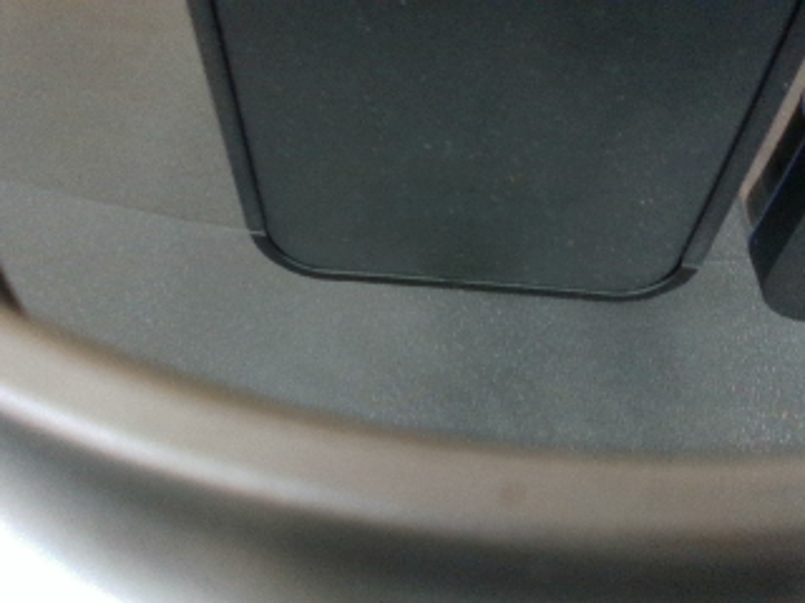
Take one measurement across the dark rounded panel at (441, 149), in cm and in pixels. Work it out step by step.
Real size ≈ 11.3 cm
Endpoints: (227, 149), (730, 149)
Size in the image = 730 - 227 = 503 px
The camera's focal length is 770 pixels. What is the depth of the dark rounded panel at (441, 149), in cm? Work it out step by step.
Depth = focal length · real size / size in the image = 770 · 11.3 / 503 = 17.3 cm
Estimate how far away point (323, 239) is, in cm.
20.4
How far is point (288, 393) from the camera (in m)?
0.311
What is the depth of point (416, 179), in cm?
18.3
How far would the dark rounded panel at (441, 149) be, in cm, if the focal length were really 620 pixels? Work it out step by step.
Depth = focal length · real size / size in the image = 620 · 11.3 / 503 = 13.9 cm
